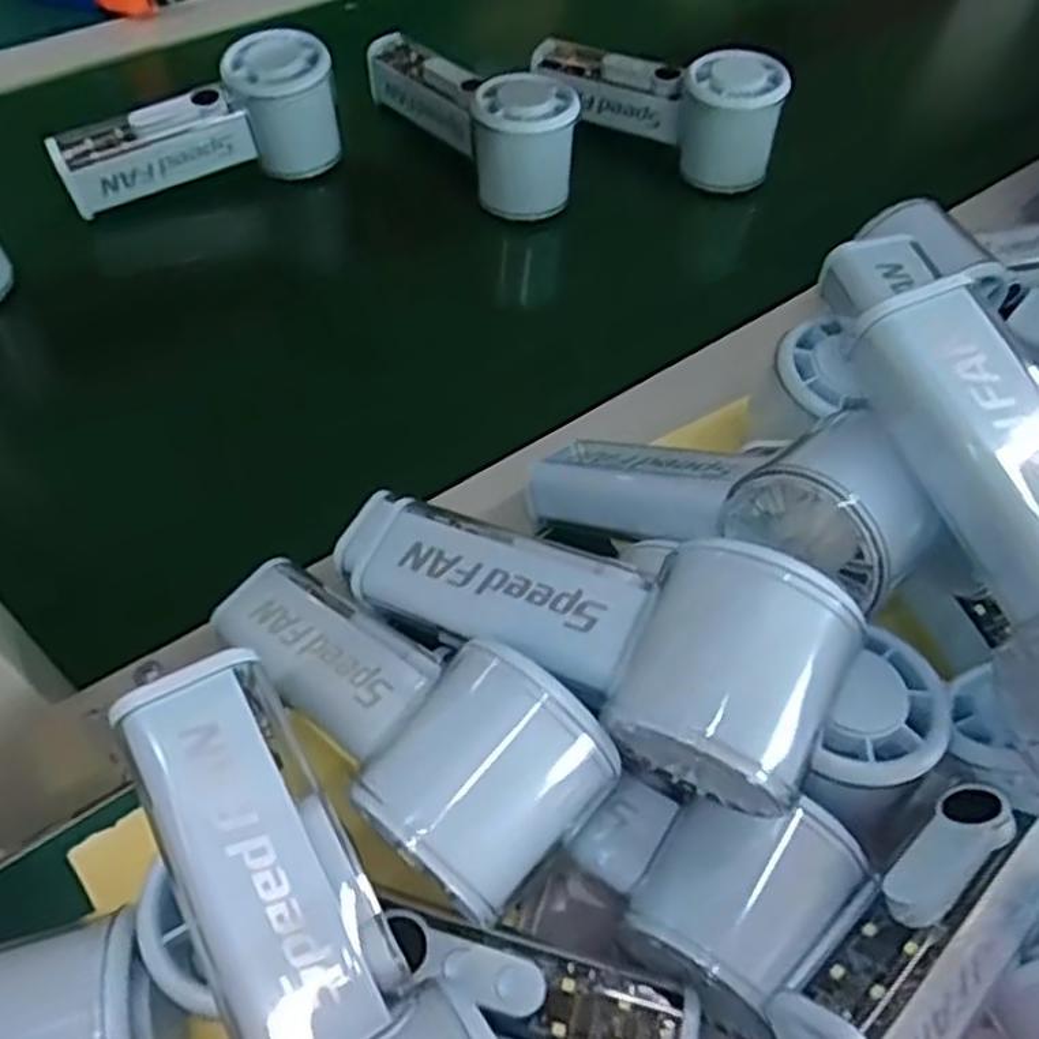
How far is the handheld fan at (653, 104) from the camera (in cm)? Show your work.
Endpoints: (531, 68), (791, 81)
Actual span ≈ 15.5 cm
Apparent span = sqrt((791 - 531)^2 + (81 - 68)^2) = 260 px
Focal length ≈ 890 px
Distance from the camera = focal length * actual span / apparent span = 890 * 15.5 / 260 = 53.1 cm
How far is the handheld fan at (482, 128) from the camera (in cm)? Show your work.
Endpoints: (370, 92), (571, 152)
Actual span ≈ 12.2 cm
Apparent span = sqrt((571 - 370)^2 + (152 - 92)^2) = 210 px
Distance from the camera = focal length * actual span / apparent span = 890 * 12.2 / 210 = 51.7 cm
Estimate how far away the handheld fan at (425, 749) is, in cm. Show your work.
Endpoints: (271, 559), (558, 847)
Actual span ≈ 12.7 cm
Apparent span = sqrt((558 - 271)^2 + (847 - 559)^2) = 407 px
Distance from the camera = focal length * actual span / apparent span = 890 * 12.7 / 407 = 27.8 cm
